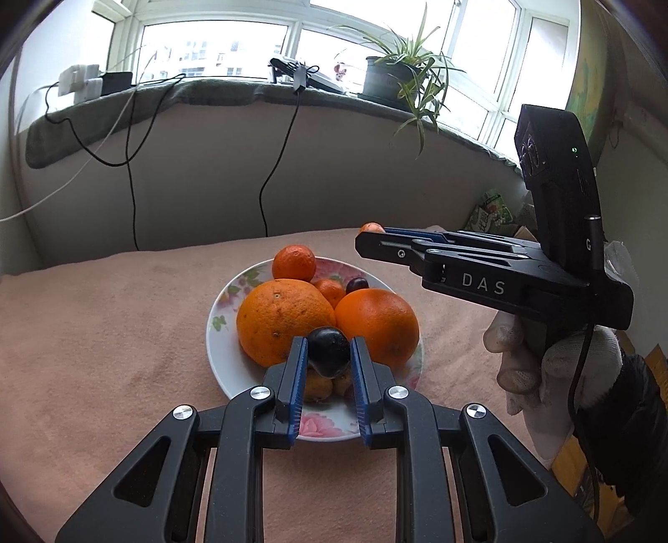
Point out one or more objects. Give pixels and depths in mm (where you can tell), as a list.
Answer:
- pink cloth (105,334)
- flowered white plate (217,322): 183 mm
- dark plum (328,350): 122 mm
- potted spider plant (401,75)
- packet (493,211): 685 mm

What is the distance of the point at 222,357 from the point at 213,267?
13.0 cm

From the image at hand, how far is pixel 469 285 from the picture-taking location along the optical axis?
0.333 ft

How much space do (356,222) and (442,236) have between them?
1.318ft

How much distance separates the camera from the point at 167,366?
16.8 centimetres

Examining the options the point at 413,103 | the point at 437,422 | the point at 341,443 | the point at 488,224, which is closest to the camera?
the point at 437,422

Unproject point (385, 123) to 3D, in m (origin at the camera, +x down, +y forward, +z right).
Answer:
(-0.296, 0.422, 0.107)

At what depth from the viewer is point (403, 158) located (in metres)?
0.494

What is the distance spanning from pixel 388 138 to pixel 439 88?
15.4 centimetres

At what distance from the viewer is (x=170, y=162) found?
0.304 meters

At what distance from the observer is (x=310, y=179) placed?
44.0 cm

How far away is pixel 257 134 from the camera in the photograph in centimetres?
34.4

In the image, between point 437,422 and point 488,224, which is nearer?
point 437,422

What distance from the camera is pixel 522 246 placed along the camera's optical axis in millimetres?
129

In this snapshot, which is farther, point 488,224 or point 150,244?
point 488,224

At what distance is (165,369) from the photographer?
16.6 centimetres

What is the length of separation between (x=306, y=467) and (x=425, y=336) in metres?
0.179

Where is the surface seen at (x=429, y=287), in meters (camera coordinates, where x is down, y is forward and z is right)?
(0.004, 0.117, 0.048)
